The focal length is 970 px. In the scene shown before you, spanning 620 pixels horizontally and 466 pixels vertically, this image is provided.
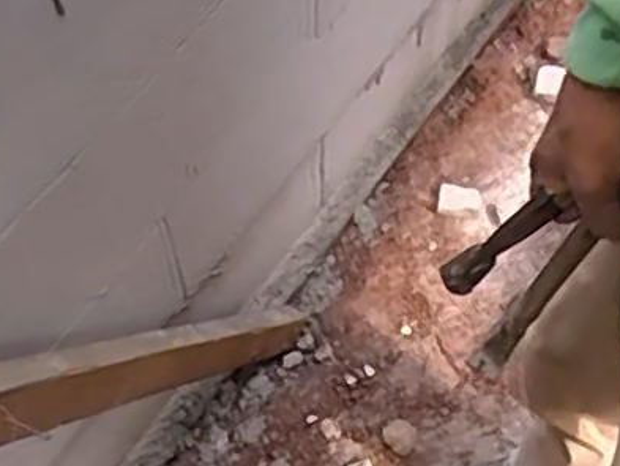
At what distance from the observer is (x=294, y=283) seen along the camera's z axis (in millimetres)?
1421

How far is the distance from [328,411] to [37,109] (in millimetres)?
754

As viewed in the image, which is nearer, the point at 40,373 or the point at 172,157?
the point at 40,373

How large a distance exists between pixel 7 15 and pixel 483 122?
1.075 m

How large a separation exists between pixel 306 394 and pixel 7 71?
806mm

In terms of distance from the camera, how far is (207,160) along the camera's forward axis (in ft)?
3.316

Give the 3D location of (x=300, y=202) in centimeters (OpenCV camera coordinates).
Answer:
(-1.3, -4.1, 135.5)

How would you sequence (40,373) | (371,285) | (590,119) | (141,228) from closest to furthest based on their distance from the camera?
(590,119), (40,373), (141,228), (371,285)

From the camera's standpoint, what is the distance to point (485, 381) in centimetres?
136.3

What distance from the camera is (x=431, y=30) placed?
144.3cm

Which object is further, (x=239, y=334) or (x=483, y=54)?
(x=483, y=54)

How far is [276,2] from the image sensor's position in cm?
95.0

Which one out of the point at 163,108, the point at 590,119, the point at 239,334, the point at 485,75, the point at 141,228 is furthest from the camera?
the point at 485,75

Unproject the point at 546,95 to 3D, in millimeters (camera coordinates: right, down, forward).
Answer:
(397, -230, 1627)

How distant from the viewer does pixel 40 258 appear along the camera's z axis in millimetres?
812

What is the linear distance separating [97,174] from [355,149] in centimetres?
65.8

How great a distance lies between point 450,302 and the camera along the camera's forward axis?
56.22 inches

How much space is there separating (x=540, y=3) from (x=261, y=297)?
30.18 inches

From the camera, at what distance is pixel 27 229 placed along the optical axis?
773 mm

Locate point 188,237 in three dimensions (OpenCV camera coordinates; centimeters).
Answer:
(-13.2, 0.6, 107.4)

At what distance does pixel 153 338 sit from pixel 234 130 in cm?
23.1

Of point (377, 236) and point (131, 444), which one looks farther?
point (377, 236)

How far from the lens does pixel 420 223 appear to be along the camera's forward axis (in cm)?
151.2
